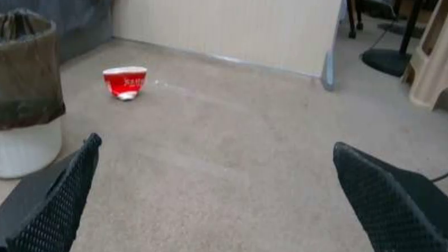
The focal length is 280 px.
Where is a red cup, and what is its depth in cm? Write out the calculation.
Pixel: (125, 81)
Opposite edges: (107, 85), (144, 81)
Size in pixels = √((144 - 107)² + (85 - 81)²) = 37 px
Real size ≈ 13.3 cm
Distance from the camera = focal length × real size / size in pixels = 280 × 13.3 / 37 = 100.6 cm
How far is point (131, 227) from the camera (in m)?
0.58
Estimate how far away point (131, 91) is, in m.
1.03
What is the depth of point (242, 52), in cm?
145.6
